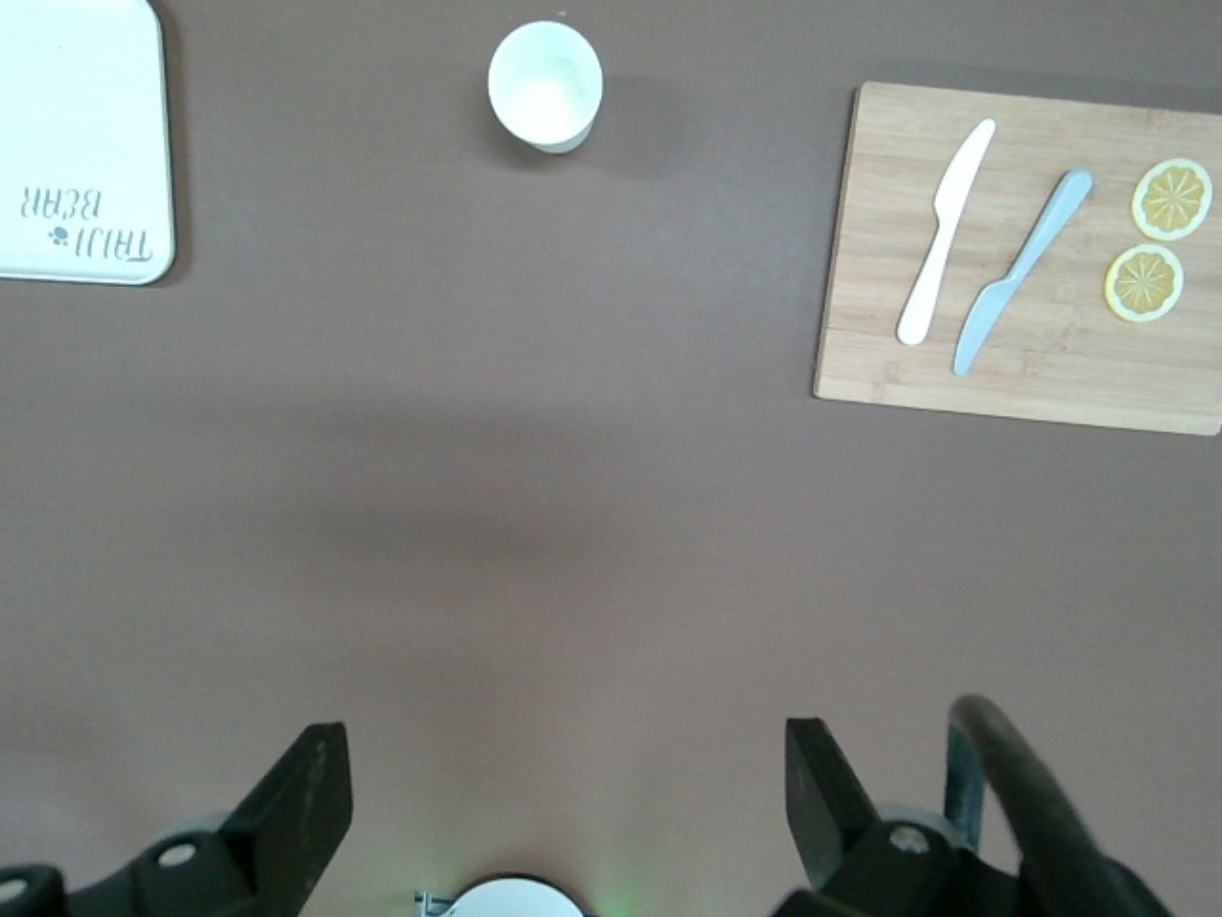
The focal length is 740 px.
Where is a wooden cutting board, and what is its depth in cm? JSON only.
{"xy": [1062, 362], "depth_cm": 58.6}
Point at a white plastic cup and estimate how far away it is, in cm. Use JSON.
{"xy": [545, 71], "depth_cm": 54.7}
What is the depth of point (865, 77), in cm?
56.0
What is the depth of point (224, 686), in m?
0.67
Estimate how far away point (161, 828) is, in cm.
69.4
